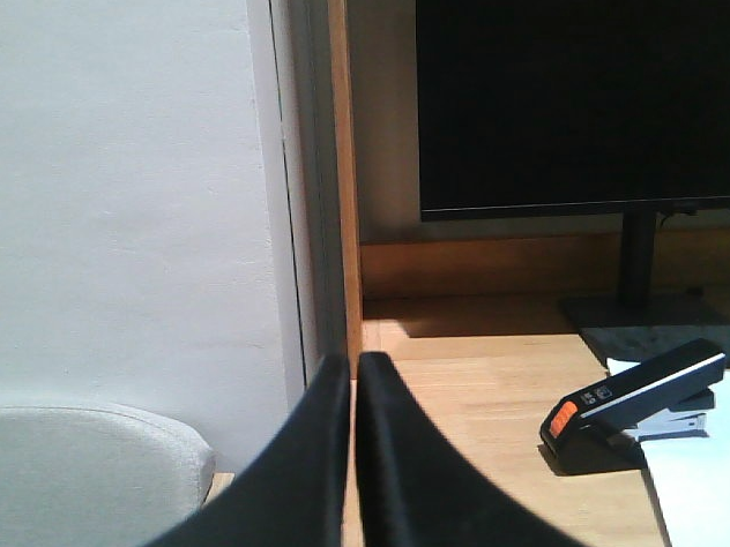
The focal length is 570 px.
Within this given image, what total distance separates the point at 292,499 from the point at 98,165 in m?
0.527

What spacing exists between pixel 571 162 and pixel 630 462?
0.922 feet

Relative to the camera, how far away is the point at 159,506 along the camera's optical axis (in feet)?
1.773

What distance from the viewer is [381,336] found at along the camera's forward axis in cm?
69.1

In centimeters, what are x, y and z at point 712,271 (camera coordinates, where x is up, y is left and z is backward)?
(0.3, -46.8, -78.2)

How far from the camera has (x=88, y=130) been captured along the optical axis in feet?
1.672

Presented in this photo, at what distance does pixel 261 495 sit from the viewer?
0.225 ft

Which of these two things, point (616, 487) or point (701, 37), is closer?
point (616, 487)

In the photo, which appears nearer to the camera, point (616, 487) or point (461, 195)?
point (616, 487)

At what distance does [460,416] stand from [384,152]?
390mm

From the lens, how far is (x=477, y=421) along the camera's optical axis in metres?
0.520

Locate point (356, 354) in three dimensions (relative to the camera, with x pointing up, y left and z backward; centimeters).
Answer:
(-8.3, 0.9, -58.4)

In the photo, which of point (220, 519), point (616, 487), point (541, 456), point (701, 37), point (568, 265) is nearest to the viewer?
point (220, 519)

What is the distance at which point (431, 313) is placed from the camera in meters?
0.747

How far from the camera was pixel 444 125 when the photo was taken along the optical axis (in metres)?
0.561

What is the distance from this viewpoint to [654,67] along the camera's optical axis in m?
0.539

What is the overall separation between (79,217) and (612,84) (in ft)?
1.728

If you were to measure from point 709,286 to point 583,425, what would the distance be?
450mm

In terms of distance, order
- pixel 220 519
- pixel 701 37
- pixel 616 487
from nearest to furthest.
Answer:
pixel 220 519, pixel 616 487, pixel 701 37

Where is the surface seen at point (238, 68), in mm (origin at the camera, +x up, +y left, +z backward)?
(179, 110, -486)

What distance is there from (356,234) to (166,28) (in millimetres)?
246

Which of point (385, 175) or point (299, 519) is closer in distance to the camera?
point (299, 519)

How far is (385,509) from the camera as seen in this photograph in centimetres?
6.7
